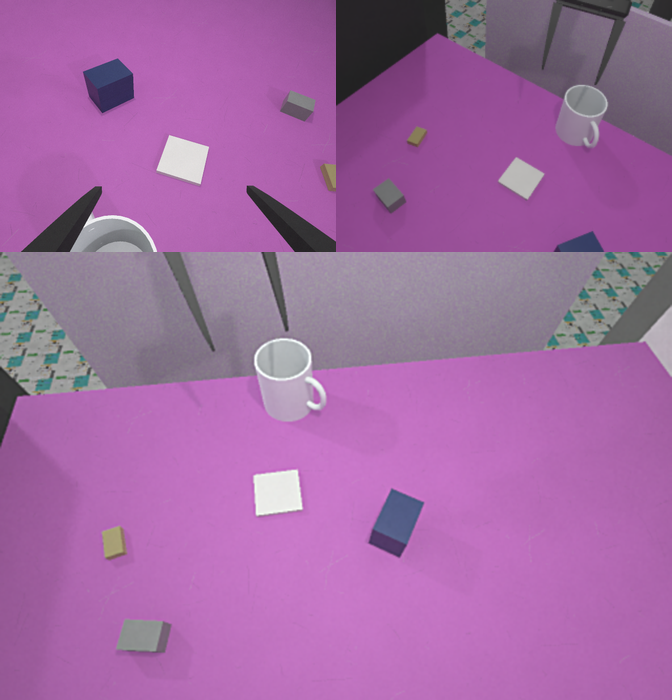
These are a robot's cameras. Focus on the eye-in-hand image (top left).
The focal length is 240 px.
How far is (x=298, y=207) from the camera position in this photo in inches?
14.06

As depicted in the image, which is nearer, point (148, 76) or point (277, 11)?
point (148, 76)

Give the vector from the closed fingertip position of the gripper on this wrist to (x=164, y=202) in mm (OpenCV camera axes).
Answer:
(-9, 69, 185)

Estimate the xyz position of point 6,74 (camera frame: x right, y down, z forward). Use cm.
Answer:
(-32.1, -10.3, 47.2)

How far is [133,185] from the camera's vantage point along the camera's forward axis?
0.36 m

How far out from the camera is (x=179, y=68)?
530 mm

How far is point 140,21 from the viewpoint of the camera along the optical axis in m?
0.63

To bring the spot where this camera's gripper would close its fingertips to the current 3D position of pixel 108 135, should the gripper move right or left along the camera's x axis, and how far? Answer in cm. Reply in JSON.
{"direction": "left", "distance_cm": 10.6}

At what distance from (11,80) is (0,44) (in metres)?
0.13

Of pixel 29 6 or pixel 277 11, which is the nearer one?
pixel 29 6

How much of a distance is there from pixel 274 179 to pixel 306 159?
77mm

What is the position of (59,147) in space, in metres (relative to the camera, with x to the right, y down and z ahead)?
(-0.175, 0.034, 0.384)

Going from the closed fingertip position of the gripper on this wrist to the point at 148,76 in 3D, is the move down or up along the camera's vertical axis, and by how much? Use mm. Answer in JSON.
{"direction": "up", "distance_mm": 148}

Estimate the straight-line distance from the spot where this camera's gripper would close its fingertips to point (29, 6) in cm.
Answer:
69.8

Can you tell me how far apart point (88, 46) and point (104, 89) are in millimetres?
209

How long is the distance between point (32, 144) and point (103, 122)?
0.12 m

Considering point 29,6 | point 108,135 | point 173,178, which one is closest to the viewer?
point 173,178

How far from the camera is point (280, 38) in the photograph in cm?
63.8

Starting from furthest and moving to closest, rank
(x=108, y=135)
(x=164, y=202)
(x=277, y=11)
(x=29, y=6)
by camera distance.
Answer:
(x=277, y=11) > (x=29, y=6) > (x=108, y=135) > (x=164, y=202)

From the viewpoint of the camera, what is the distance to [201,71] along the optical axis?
0.53 meters

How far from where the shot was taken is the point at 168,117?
0.44m

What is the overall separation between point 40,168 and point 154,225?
0.19 metres

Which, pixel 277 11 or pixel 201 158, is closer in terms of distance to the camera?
pixel 201 158

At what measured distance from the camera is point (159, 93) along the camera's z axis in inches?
18.74

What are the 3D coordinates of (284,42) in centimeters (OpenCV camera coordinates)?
(30.8, -22.2, 63.0)

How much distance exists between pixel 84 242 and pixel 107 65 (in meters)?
0.29

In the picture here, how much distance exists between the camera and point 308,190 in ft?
1.23
